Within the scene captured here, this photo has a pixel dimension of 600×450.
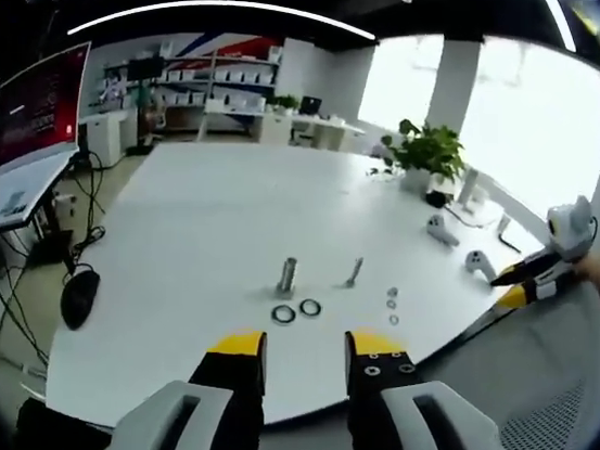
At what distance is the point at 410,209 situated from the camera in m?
0.796

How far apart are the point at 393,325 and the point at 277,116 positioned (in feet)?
10.321

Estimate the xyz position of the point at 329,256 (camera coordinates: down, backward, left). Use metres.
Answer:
(0.064, -0.466, -0.060)

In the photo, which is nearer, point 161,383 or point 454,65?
point 161,383

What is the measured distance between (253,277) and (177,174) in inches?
20.62

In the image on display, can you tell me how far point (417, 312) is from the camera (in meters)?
0.364

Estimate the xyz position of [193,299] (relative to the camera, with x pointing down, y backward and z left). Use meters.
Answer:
(0.113, -0.310, 0.162)

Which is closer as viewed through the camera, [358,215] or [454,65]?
[358,215]

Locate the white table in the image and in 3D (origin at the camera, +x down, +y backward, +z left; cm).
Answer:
(211, 216), at (-2.1, -50.9, 20.7)

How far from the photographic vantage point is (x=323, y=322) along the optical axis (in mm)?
325

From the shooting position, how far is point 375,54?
3401 millimetres

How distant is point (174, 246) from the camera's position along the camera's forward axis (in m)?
0.396

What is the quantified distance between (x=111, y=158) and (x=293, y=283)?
11.962ft

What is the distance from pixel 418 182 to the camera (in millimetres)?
992

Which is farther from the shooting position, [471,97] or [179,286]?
[471,97]

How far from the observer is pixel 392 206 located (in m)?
0.778

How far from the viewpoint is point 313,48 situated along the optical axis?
4.479 m

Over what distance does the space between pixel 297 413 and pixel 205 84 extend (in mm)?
5845
